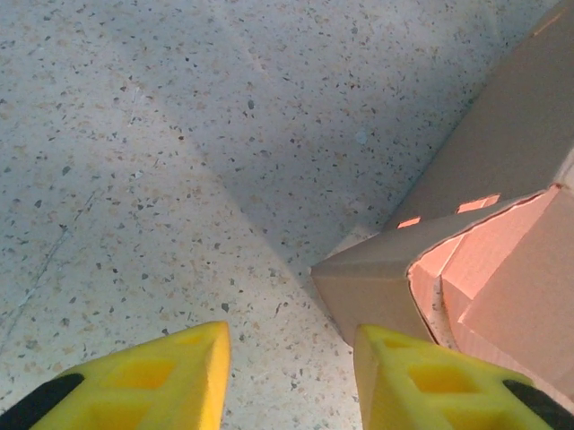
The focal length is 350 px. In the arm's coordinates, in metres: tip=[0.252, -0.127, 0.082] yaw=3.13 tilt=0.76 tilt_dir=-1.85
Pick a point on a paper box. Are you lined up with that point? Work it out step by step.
Paper box: pixel (467, 270)
Going straight down, the gripper lands at: (254, 327)
Gap right in the image ~ 0.113 m
Gap up in the image ~ 0.028 m
Image right, in the arm's axes = (cos(yaw), sin(yaw)) = (cos(3.13), sin(3.13)) = (-1.000, 0.012)
Image up, in the arm's axes = (-sin(yaw), cos(yaw)) = (-0.012, -1.000)
Move = gap right * image right + gap up * image up = 0.113 * (-1.000, 0.012) + 0.028 * (-0.012, -1.000) = (-0.113, -0.027) m
Target = tip + move = (0.252, -0.127) + (-0.113, -0.027) = (0.139, -0.154) m
Length of the move = sqrt((-0.113)**2 + (-0.027)**2) = 0.116 m
Lined up (within 0.02 m)? 0.116 >= 0.02, so no
